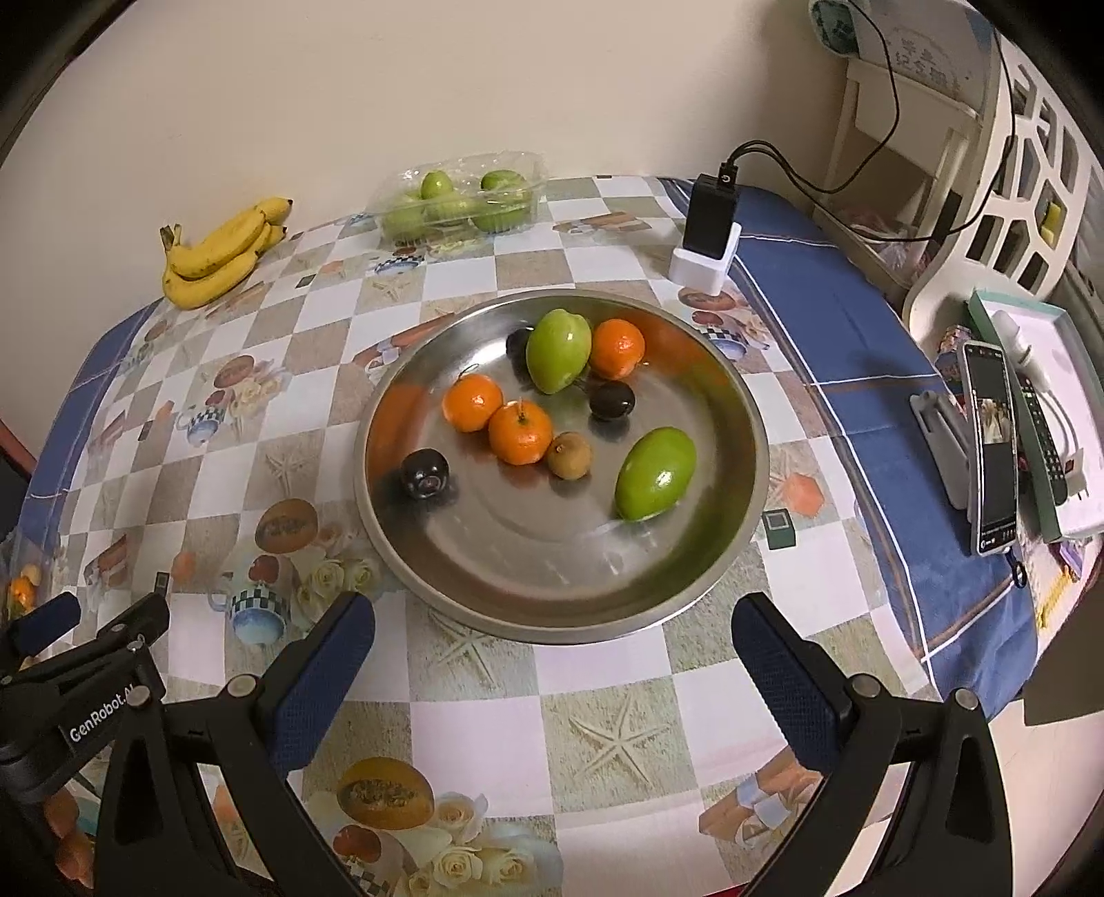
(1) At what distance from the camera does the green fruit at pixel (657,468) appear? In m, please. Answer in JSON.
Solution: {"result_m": 0.213}
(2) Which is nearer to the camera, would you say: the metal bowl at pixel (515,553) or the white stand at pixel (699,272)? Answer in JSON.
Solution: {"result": "metal bowl"}
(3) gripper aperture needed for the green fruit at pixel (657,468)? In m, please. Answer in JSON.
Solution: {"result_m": 0.035}
